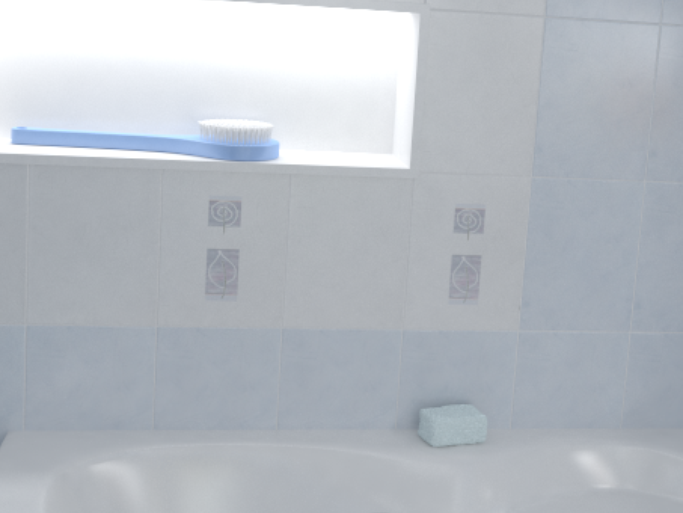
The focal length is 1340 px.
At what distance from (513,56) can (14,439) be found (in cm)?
126

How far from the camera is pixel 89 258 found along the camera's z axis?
268cm

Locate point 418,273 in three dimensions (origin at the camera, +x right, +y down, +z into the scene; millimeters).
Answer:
(161, 36, 2788)

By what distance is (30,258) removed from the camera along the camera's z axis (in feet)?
8.75

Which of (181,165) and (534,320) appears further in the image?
(534,320)

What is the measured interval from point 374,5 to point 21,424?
110cm

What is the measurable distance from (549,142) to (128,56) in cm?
89

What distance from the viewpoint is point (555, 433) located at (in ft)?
9.44

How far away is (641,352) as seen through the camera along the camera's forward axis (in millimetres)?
2899

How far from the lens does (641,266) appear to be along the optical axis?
112 inches

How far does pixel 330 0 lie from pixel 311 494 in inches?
38.8

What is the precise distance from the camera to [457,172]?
2752 millimetres

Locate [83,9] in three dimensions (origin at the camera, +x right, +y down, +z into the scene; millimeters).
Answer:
(-527, -506, 2762)

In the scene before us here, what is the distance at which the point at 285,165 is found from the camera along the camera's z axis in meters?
2.69

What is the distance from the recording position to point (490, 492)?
106 inches

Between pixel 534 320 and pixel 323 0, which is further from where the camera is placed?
pixel 534 320

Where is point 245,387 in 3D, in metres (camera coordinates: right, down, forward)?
(-0.20, 0.27, 2.79)

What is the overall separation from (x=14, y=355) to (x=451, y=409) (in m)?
0.89

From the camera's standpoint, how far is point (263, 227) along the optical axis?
2.72 metres

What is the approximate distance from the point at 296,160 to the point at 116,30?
46 centimetres
